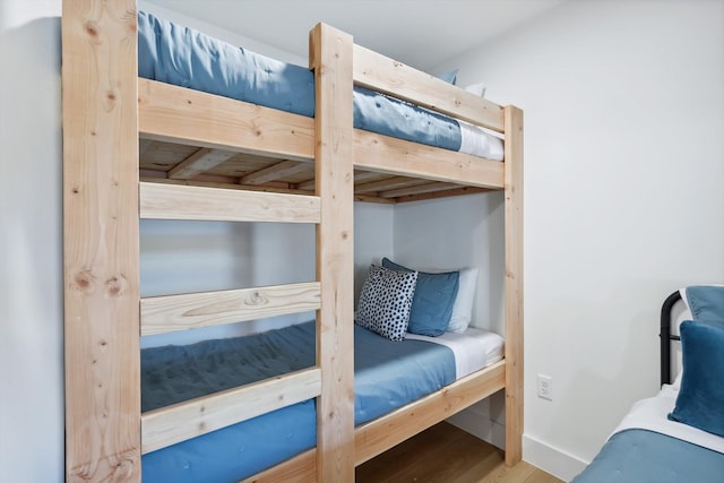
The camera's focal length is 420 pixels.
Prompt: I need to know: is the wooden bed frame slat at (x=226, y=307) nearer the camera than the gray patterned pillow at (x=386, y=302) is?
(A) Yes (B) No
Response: (A) Yes

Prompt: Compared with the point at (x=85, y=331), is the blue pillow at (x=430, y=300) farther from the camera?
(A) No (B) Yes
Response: (B) Yes

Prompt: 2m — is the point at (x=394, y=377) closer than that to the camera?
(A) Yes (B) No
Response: (A) Yes

